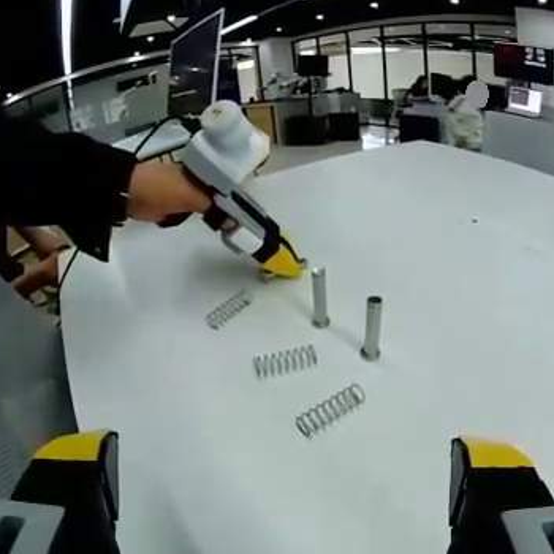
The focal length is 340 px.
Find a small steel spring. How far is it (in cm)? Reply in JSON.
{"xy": [269, 366], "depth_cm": 28.1}
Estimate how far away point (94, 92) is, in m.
4.364
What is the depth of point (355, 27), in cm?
466.3
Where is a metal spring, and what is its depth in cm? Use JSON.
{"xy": [325, 413], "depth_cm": 23.4}
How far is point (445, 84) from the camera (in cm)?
392.0
